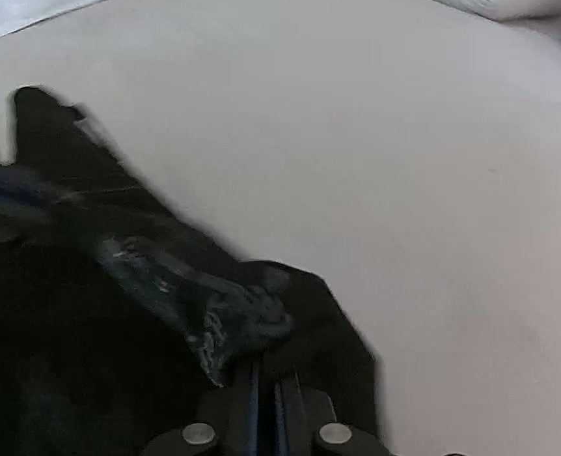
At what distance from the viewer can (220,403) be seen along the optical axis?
3.50 inches

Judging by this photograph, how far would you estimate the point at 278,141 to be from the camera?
31.4cm

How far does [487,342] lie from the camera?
207 millimetres

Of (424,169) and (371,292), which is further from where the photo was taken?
(424,169)

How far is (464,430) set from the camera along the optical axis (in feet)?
0.571

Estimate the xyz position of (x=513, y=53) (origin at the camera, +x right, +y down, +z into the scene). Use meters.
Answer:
(0.364, -0.272, 0.497)

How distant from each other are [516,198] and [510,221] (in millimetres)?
32

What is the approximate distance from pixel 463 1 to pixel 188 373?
2.437ft

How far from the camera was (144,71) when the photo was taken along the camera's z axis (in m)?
0.390

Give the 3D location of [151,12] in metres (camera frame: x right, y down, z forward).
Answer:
(-0.192, -0.334, 0.525)

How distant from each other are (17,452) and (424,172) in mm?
329

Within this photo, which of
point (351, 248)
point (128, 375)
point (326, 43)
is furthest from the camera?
point (326, 43)

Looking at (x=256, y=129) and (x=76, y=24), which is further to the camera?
(x=76, y=24)

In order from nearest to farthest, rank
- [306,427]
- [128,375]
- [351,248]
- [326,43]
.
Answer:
[306,427], [128,375], [351,248], [326,43]

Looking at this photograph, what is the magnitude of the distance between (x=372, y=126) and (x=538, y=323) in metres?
0.210

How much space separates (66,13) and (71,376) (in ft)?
2.259

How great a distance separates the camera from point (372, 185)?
11.24 inches

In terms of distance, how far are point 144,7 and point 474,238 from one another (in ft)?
1.910

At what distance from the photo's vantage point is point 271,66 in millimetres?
398

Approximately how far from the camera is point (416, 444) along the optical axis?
17.0 cm

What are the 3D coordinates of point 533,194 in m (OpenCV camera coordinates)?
(0.217, -0.031, 0.292)

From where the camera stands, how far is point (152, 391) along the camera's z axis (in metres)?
0.174

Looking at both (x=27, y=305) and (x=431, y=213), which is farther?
(x=431, y=213)
